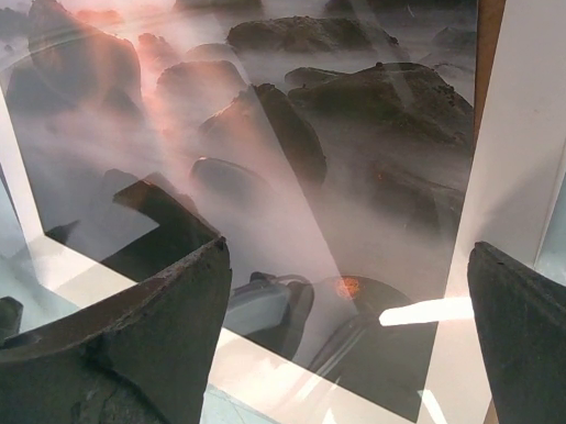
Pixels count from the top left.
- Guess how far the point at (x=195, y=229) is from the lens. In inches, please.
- 9.1 inches
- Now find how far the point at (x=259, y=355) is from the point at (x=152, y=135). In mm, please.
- 120 millimetres
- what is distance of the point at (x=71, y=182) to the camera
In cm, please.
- 28.2 centimetres
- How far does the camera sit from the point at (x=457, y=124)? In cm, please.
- 13.2 centimetres
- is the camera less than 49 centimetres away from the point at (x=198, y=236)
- Yes
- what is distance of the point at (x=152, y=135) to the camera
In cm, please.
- 22.0 centimetres
